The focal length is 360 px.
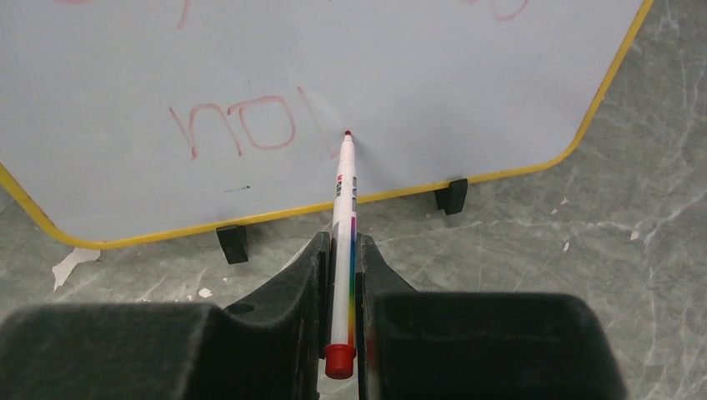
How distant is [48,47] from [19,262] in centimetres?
15.6

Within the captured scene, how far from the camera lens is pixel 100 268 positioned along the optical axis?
0.761ft

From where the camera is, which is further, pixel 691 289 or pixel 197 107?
pixel 691 289

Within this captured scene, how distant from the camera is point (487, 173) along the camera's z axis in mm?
265

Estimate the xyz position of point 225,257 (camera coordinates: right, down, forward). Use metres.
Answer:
(-0.088, 0.039, 0.237)

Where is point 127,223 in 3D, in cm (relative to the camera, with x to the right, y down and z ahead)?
(-13.7, 1.5, 21.0)

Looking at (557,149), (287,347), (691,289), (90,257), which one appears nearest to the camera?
(287,347)

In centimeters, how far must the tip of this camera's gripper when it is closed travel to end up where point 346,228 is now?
0.7

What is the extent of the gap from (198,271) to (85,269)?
68 mm

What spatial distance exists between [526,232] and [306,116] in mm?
213

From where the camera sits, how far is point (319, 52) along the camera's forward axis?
175mm

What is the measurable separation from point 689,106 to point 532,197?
221 millimetres

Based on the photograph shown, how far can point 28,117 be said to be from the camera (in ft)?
0.517

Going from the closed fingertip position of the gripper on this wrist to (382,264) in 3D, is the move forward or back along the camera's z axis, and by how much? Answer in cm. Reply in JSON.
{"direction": "back", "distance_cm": 3.9}

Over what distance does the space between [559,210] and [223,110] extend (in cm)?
28.3

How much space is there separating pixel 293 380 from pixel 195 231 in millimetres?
177

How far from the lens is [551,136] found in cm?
25.1

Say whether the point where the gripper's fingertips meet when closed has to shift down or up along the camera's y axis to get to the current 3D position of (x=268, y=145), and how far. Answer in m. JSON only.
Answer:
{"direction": "up", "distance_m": 0.048}

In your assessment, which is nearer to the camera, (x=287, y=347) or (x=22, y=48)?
(x=287, y=347)

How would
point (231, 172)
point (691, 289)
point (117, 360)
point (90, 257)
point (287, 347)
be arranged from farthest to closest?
point (691, 289) > point (90, 257) > point (231, 172) > point (287, 347) > point (117, 360)

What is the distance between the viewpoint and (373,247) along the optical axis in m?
0.128

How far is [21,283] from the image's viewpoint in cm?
22.2

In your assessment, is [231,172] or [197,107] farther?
[231,172]

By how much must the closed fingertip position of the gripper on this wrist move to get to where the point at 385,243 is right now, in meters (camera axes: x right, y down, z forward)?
(0.025, 0.016, 0.126)

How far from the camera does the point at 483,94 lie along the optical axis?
21.5 cm

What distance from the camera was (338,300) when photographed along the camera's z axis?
0.117 m

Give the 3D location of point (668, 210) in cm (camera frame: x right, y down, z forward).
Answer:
(29.4, 1.1, 34.1)
